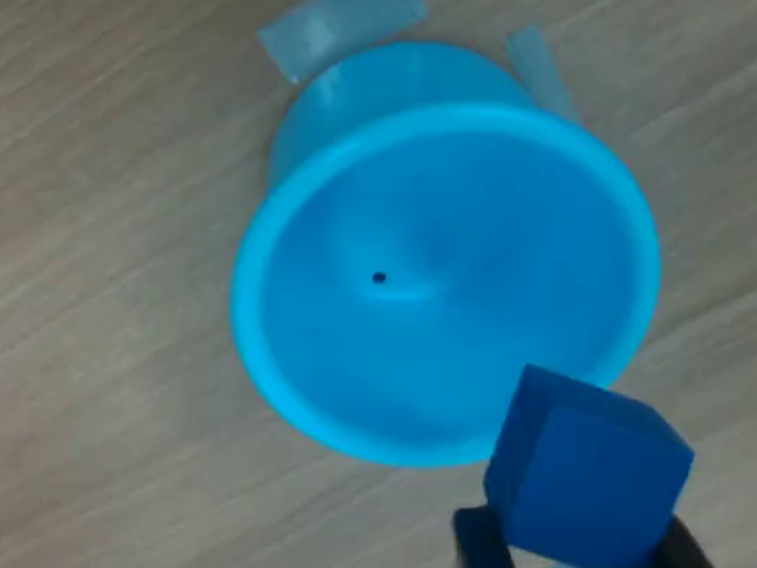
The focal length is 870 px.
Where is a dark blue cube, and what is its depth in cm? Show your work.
Location: (588, 468)
Opposite edges: (555, 560), (615, 393)
Apparent size = sqrt((615 - 555)**2 + (560 - 393)**2) = 177 px
Physical size ~ 3.1 cm
Distance = focal length * physical size / apparent size = 870 * 3.1 / 177 = 15.2 cm
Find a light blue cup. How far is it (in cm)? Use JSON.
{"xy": [445, 238], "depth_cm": 27.3}
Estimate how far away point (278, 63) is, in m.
0.24
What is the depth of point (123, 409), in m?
0.30
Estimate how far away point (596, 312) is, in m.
0.22
